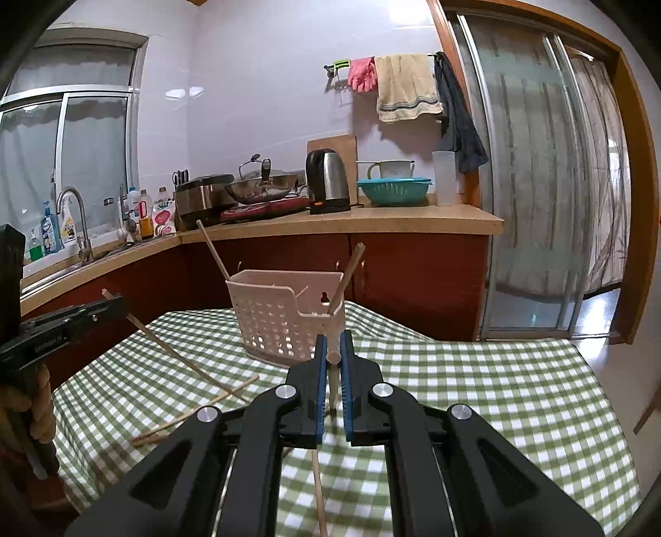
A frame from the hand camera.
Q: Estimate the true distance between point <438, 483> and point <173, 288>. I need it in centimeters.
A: 109.9 centimeters
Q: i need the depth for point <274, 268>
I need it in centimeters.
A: 80.1 centimeters
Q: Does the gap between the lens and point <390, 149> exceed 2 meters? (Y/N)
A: N
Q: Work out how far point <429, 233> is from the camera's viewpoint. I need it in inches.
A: 23.6 inches
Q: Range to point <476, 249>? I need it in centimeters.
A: 57.1 centimeters
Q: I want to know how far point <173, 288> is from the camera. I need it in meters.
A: 0.902 meters
